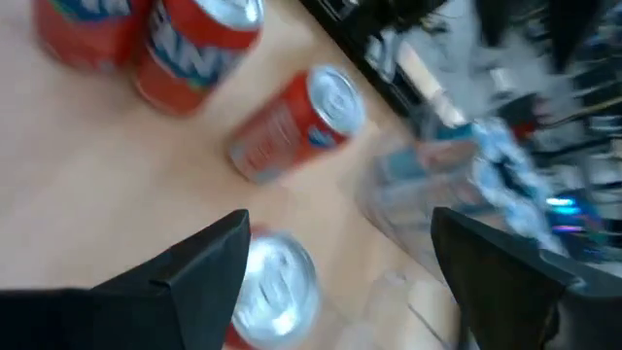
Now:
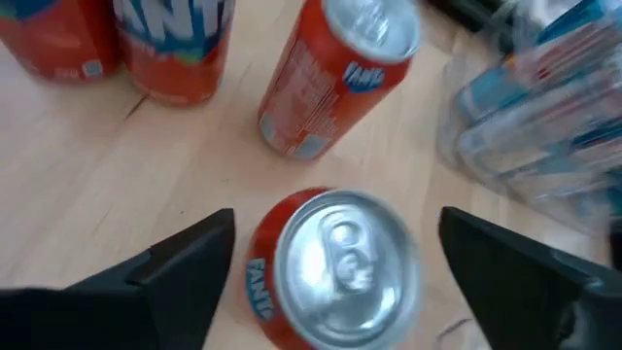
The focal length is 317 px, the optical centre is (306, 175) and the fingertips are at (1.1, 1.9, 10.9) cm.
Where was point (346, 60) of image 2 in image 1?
[311, 122]
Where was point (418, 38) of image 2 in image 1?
[361, 122]
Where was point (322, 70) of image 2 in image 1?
[293, 123]
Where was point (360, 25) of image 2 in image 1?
[326, 102]
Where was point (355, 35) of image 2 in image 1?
[321, 109]
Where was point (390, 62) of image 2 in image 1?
[339, 132]
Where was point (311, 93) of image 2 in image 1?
[280, 137]
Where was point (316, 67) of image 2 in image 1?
[289, 120]
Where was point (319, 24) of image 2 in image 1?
[300, 93]
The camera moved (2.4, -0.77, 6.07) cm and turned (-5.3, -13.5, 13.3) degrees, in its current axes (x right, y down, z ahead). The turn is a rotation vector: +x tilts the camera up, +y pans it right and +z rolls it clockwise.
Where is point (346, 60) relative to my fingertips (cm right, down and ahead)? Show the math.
Same point in image 1: (311, 122)
Lens distortion: small
Without the rotation = (311, 122) rotated by (5.3, 13.5, -13.3) degrees = (371, 81)
Shift in x = 371 − 346 = 25 px
Pixels from centre = 371 − 306 = 65 px
Depth = (focal length × move right − pixels from centre × move ahead) ÷ shift = (317 × 2.4 − 65 × 6.07) ÷ 25 = (760.8 − 394.55) ÷ 25 = 366.25 ÷ 25 = 14.7 cm
Right of the camera = (x − centre x) × depth ÷ focal length = (346 − 306) × 14.7 ÷ 317 = 1.9 cm
Down from the camera = (y − centre y) × depth ÷ focal length = (60 − 175) × 14.7 ÷ 317 = -5.3 cm
Offset = (right, down, depth) − fingertips = (1.9, -5.3, 14.7) − (1.1, 1.9, 10.9) = (0.8, -7.2, 3.8) cm
Would closing now pinch that exact spot? no
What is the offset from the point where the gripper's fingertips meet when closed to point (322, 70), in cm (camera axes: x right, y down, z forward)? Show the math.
Same point in image 1: (293, 123)
Lens distortion: small
Without the rotation = (293, 123) rotated by (5.3, 13.5, -13.3) degrees = (353, 87)
Shift in x = 353 − 322 = 31 px
Pixels from centre = 353 − 306 = 47 px
Depth = (focal length × move right − pixels from centre × move ahead) ÷ shift = (317 × 2.4 − 47 × 6.07) ÷ 31 = (760.8 − 285.29) ÷ 31 = 475.51 ÷ 31 = 15.3 cm
Right of the camera = (x − centre x) × depth ÷ focal length = (322 − 306) × 15.3 ÷ 317 = 0.8 cm
Down from the camera = (y − centre y) × depth ÷ focal length = (70 − 175) × 15.3 ÷ 317 = -5.1 cm
Offset = (right, down, depth) − fingertips = (0.8, -5.1, 15.3) − (1.1, 1.9, 10.9) = (-0.3, -7.0, 4.4) cm
Would closing now pinch that exact spot? no
